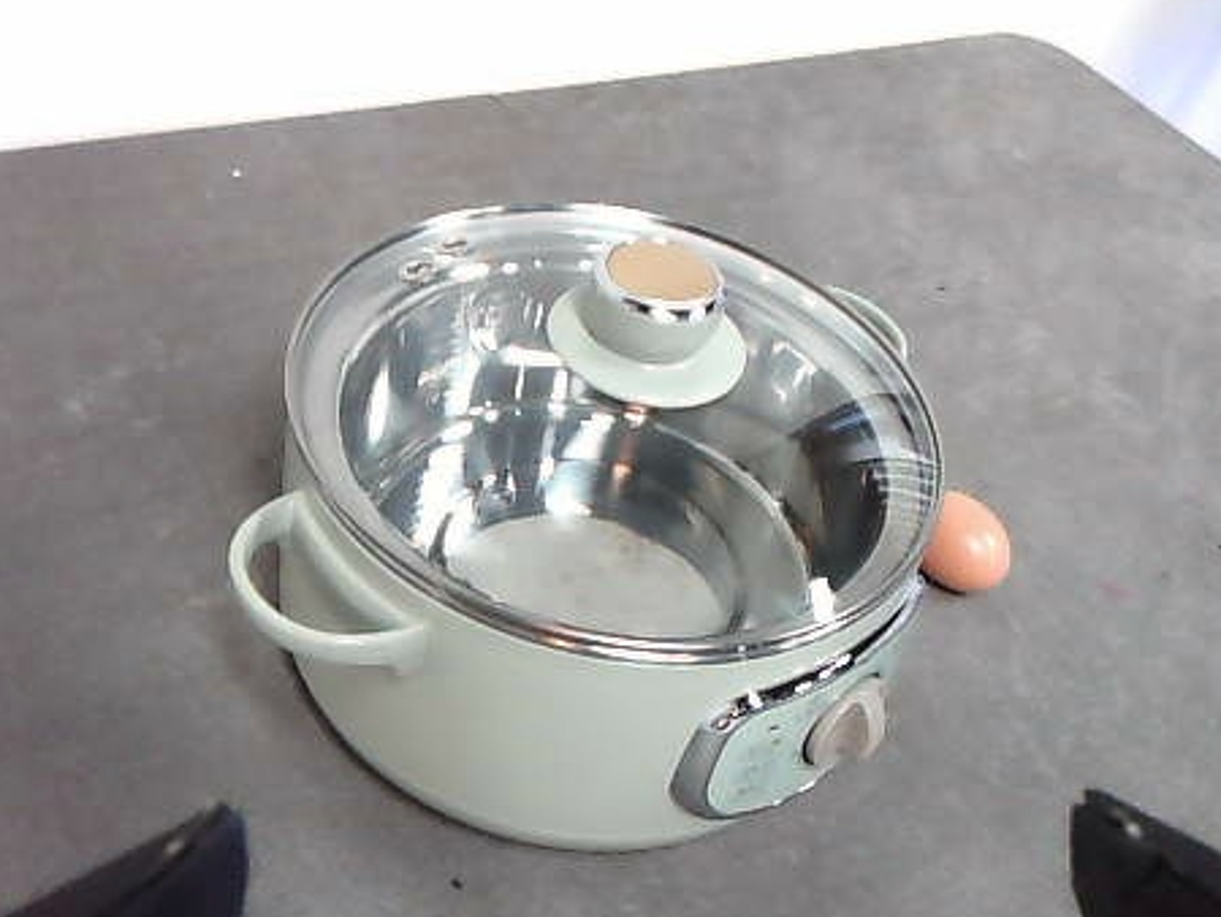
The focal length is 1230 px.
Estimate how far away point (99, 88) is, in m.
0.724
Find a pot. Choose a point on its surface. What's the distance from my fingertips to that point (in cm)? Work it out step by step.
Where the fingertips would meet: at (659, 839), depth ≈ 13.3 cm
Pot: at (557, 701), depth ≈ 38.6 cm
Ahead = object depth − fingertip depth = 38.6 − 13.3 = 25.3 cm
Right of the fingertips ≈ -3.2 cm
Down from the fingertips ≈ 0.8 cm
Distance = √(ahead² + right² + down²) = √(25.3² + (-3.2)² + 0.8²) = 25.5 cm
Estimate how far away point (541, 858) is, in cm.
47.5
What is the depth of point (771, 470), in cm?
55.0
